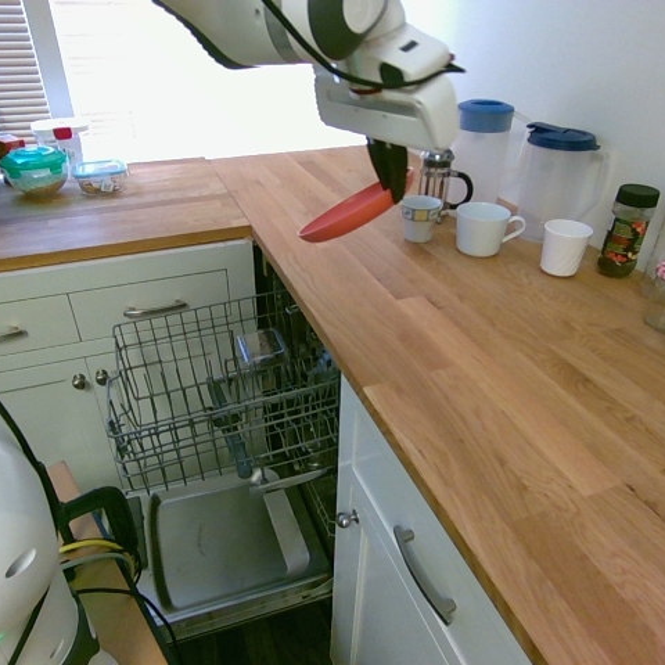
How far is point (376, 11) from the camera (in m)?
0.494
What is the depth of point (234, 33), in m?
0.511
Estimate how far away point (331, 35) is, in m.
0.472
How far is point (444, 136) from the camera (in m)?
0.588
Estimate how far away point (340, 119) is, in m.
0.687
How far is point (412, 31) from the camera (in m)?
0.574
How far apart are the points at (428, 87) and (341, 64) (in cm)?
10.0
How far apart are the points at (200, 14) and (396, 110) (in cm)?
23.2
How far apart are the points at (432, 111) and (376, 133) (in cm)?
10.3
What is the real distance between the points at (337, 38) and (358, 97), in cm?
17.0
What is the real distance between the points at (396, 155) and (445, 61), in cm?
12.9
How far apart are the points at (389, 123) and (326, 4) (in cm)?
19.2
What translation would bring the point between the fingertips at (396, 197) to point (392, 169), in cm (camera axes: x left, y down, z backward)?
1.2, -2.4, 4.7
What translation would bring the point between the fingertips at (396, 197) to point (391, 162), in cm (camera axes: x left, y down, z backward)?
1.5, -3.0, 5.4
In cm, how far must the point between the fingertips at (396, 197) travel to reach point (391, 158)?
7.0
